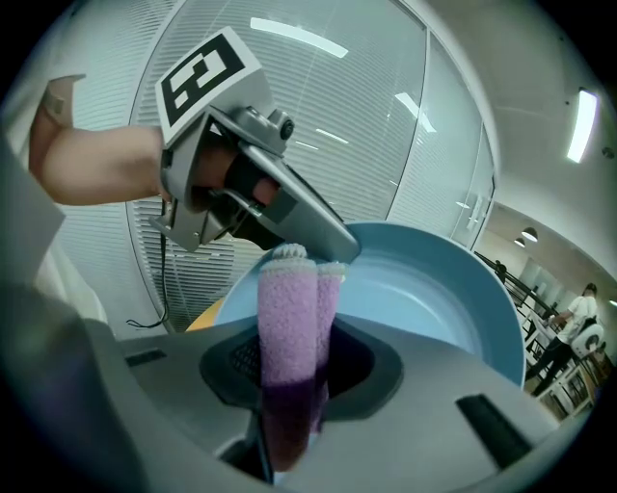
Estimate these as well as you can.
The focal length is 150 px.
Give the depth of pixel <185, 300> relative to the camera.
=> 54.5 centimetres
Quick one: depth of pixel <366, 138>?
=> 47.2 centimetres
As seen in the photo, which lies farther from the camera: pixel <322, 112> or pixel <399, 165>?
=> pixel <399, 165>
is pixel <333, 154> closer than 70 centimetres to the camera
Write 1 for yes and 0 for no.
=> 1
